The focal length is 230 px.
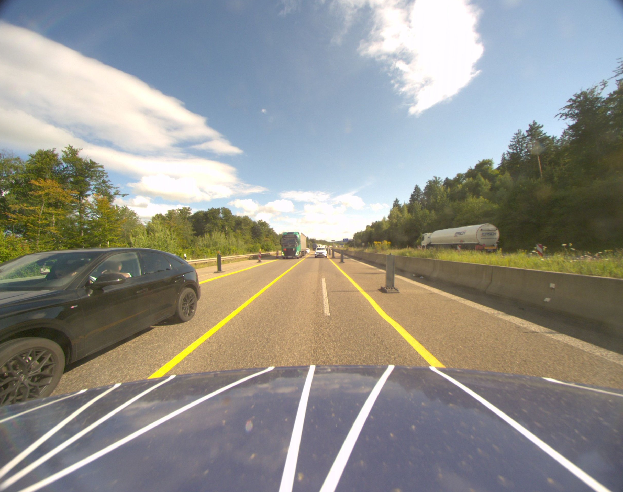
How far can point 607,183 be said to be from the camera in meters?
23.5

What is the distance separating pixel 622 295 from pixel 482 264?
3.87 metres

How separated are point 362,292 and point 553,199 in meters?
35.1

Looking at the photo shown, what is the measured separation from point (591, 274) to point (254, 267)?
19003 mm

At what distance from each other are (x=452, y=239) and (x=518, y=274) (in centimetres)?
2559

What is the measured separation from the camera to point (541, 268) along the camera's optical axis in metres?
6.05

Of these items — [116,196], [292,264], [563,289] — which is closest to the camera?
[563,289]

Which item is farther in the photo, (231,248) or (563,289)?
(231,248)

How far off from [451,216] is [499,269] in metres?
43.9

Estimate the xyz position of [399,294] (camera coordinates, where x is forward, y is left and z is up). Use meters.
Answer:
(7.54, -2.87, -1.58)

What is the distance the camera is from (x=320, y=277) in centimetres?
1237

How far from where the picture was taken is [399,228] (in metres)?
77.5

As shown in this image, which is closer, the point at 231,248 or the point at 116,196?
the point at 231,248

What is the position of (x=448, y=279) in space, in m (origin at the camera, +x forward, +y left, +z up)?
(8.90, -5.29, -1.31)

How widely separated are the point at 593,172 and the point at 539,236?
114 feet

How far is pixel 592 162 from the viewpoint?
47052 mm

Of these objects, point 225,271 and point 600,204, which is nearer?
point 225,271

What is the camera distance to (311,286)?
9.78 meters

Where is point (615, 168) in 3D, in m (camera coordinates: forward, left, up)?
(44.28, -58.18, 14.77)

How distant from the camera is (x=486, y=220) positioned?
124ft

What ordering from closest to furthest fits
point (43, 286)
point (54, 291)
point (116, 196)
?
point (43, 286) < point (54, 291) < point (116, 196)

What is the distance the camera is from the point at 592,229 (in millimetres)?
23332

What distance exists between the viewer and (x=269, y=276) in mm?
13465
